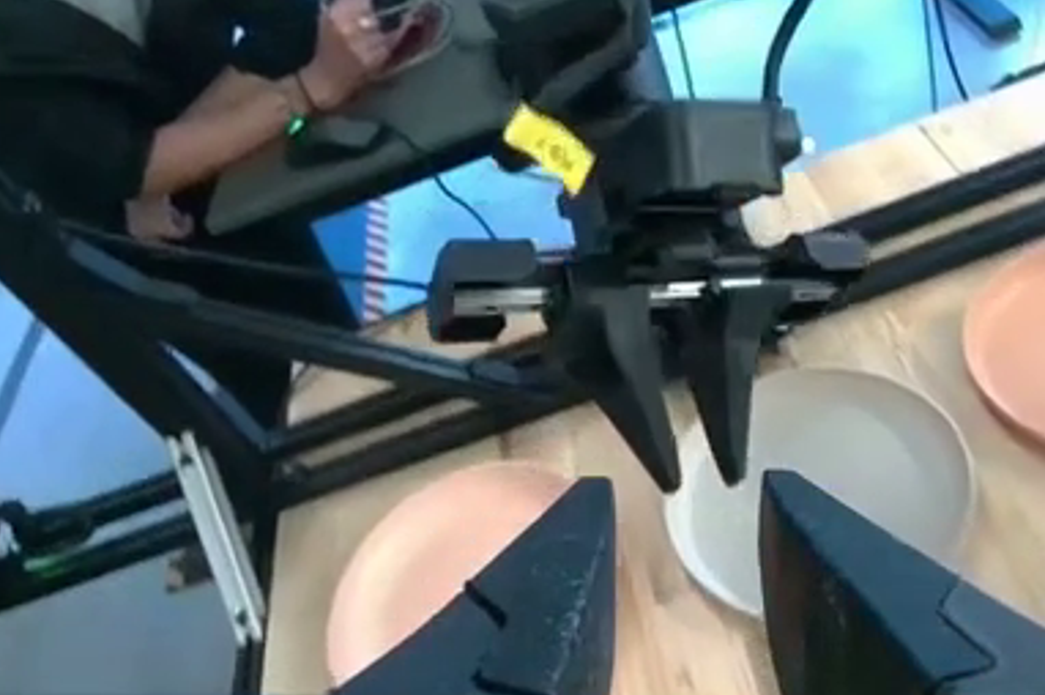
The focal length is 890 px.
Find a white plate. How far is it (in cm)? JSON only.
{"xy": [843, 428], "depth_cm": 58.9}
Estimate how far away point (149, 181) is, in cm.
97.0
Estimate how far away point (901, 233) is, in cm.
68.8
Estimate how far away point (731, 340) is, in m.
0.347
